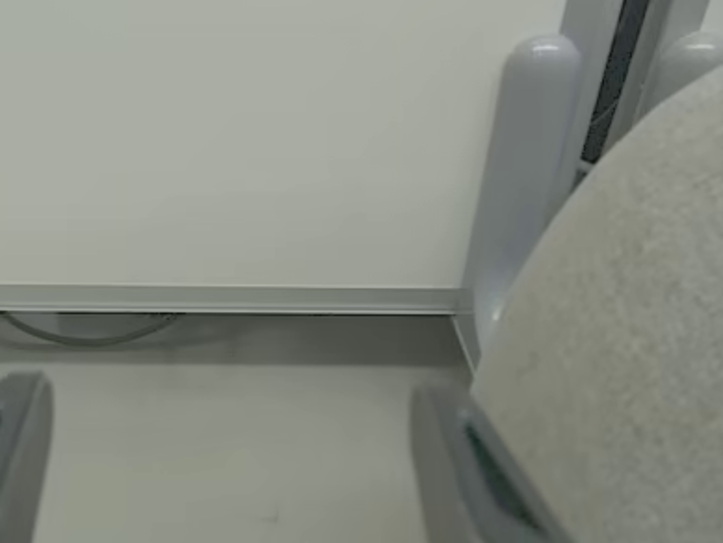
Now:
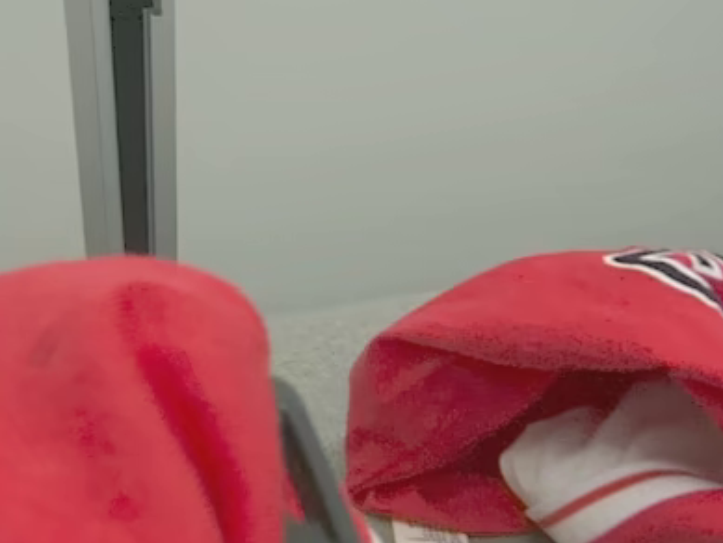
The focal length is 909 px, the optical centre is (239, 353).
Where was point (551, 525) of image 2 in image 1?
out of view
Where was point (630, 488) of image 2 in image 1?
out of view
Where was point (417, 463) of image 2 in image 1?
out of view
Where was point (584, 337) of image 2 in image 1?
out of view
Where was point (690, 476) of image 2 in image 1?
out of view
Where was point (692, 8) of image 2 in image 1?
out of view
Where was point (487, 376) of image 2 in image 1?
out of view
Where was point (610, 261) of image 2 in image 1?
out of view
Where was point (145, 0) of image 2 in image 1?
out of view
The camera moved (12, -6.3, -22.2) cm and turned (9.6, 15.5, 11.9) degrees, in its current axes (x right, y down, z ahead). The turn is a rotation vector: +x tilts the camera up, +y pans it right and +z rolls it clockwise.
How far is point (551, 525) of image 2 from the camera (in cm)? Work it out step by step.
In image 1: out of view, so can't triangulate
Depth by eye ≈ 27.8 cm
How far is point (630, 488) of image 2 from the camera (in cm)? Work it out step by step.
In image 1: out of view, so can't triangulate
Depth by eye ≈ 25.4 cm
